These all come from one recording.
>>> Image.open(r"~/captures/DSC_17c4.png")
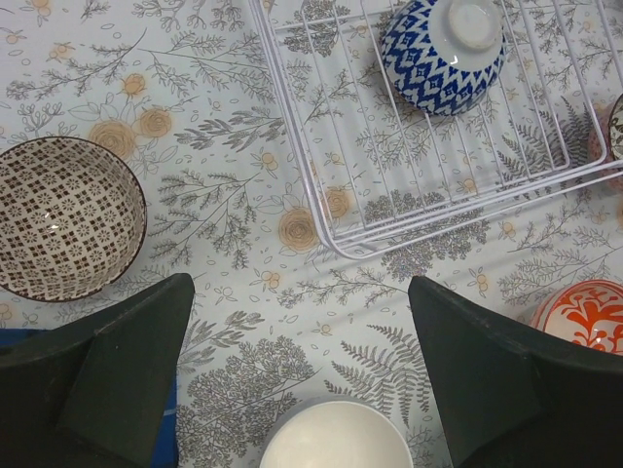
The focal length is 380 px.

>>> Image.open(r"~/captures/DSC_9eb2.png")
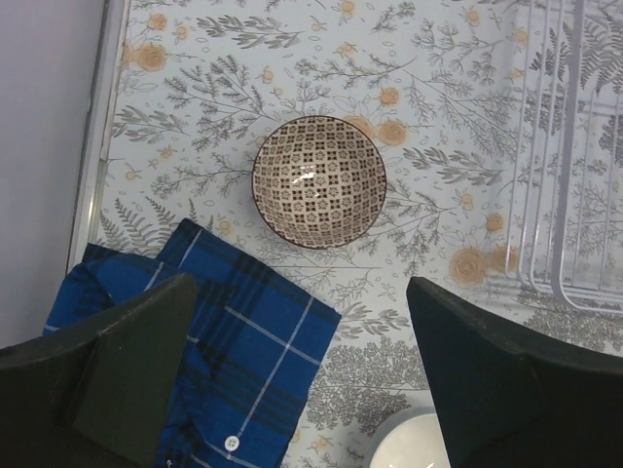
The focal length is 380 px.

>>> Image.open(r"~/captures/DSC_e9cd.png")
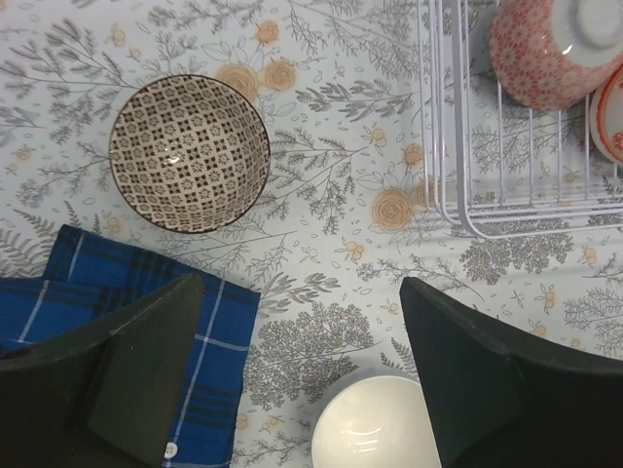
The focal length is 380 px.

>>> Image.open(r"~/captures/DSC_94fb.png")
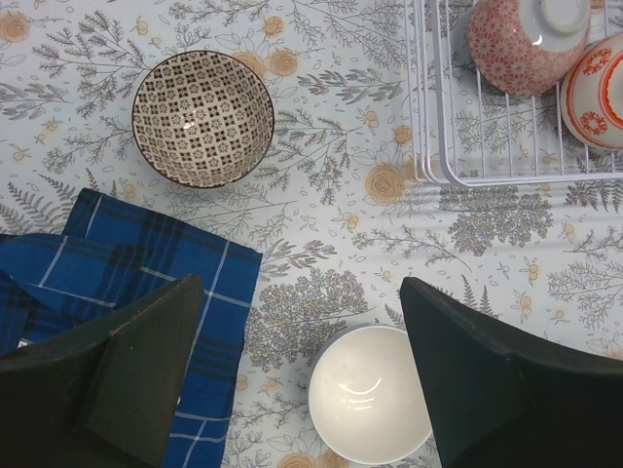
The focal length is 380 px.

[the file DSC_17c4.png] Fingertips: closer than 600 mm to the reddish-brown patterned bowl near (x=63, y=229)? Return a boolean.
True
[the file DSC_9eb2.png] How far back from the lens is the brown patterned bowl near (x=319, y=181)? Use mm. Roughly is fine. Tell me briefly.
381 mm from the camera.
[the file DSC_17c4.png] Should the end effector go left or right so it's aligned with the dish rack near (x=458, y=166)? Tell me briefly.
From what I can see, right.
